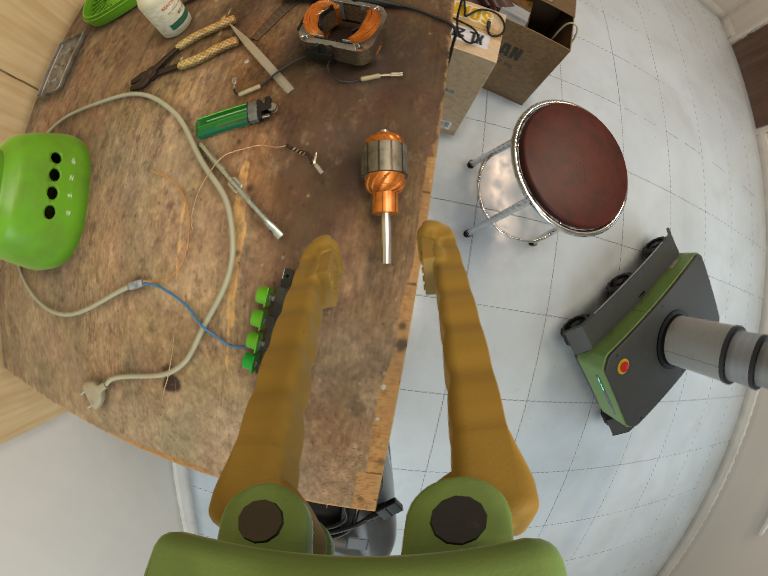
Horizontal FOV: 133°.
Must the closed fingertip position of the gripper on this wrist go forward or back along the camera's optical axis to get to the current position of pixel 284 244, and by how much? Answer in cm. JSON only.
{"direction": "forward", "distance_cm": 10.5}

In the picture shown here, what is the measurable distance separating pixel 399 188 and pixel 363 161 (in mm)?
36

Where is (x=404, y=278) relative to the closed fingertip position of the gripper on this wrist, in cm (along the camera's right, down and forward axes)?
(2.0, 1.1, 10.9)

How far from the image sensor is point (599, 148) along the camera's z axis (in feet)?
1.725

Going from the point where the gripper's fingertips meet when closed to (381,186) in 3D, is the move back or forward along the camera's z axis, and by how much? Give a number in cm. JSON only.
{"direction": "forward", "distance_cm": 7.4}

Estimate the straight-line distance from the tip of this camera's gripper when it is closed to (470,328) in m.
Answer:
0.090

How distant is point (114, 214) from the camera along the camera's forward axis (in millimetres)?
271

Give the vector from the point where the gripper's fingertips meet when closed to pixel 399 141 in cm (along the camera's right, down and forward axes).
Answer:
(1.5, -9.9, 7.5)

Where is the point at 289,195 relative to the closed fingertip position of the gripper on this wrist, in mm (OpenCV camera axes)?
(-81, -62, 103)

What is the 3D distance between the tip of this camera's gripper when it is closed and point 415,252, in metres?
0.112

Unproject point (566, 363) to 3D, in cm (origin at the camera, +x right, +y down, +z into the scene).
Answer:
(63.6, 26.3, 100.9)

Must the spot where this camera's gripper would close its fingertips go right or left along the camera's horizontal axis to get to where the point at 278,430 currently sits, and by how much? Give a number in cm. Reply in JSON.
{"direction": "left", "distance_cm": 2.2}

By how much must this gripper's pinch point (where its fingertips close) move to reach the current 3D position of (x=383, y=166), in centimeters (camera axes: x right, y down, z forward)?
(0.2, -7.3, 6.6)

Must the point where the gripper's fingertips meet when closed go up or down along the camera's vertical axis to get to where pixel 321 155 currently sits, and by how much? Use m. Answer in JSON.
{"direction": "up", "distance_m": 0.099}

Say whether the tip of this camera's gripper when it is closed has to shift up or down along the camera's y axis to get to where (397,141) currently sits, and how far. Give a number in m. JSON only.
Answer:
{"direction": "up", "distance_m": 0.095}

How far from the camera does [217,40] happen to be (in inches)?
10.38

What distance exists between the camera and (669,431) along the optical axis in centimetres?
104.5

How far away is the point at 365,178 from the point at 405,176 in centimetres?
3.3

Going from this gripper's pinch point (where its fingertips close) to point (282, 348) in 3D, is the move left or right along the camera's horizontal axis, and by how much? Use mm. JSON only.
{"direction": "left", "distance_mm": 29}

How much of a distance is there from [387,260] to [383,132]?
104mm
